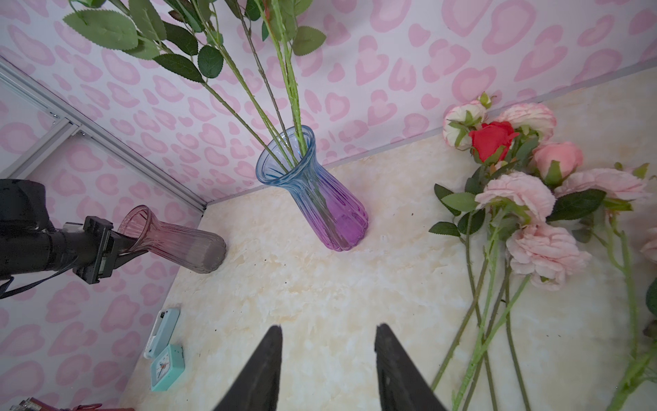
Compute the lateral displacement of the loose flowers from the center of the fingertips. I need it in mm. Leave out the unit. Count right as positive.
222
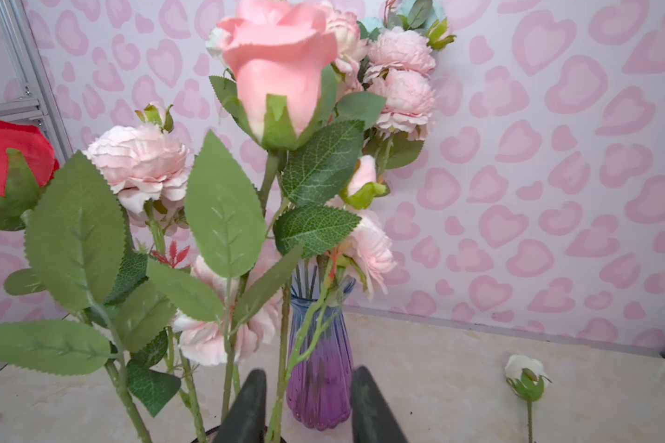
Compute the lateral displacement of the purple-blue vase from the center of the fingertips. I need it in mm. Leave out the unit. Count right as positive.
20
